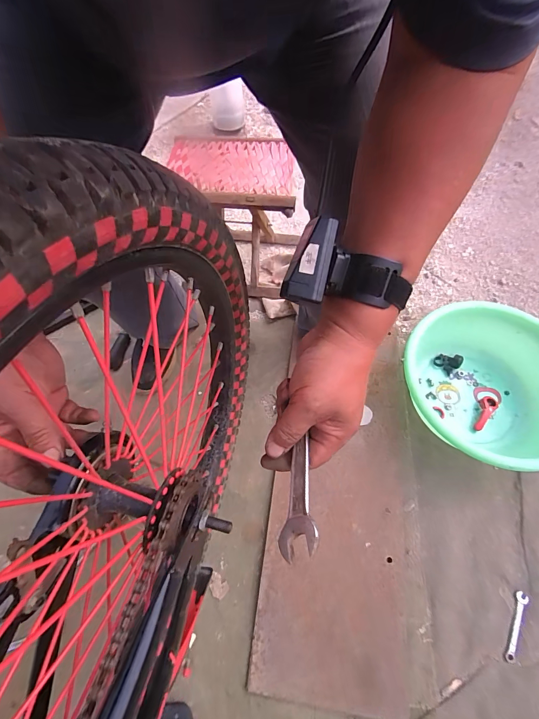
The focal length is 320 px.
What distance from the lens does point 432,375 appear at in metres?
0.768

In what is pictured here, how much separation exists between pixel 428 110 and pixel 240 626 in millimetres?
730

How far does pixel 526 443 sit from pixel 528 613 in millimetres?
296

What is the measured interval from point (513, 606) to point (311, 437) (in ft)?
1.905

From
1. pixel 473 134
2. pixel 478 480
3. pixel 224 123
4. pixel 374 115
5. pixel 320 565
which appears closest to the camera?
pixel 473 134

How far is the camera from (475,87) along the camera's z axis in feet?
0.686

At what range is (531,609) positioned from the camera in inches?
21.30

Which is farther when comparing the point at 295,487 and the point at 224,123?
the point at 224,123

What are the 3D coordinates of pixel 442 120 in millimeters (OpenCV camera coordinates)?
(117, -162, 218)

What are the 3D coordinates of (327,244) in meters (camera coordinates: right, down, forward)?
(0.047, -0.092, 0.259)

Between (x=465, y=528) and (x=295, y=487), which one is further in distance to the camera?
(x=465, y=528)

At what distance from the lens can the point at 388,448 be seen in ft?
2.252

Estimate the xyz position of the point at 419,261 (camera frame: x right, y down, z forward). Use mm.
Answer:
(116, -76, 250)

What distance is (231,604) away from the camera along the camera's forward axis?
1.877 feet

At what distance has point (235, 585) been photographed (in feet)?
1.927

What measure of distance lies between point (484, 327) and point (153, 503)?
778 millimetres

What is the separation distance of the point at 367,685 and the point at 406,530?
240mm

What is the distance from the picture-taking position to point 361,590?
1.856ft

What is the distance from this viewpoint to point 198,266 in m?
0.268

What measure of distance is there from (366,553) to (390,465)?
17.3 cm

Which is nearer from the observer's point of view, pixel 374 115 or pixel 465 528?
pixel 374 115

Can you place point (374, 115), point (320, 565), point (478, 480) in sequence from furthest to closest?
point (478, 480)
point (320, 565)
point (374, 115)

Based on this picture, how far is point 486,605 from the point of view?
55.1 cm
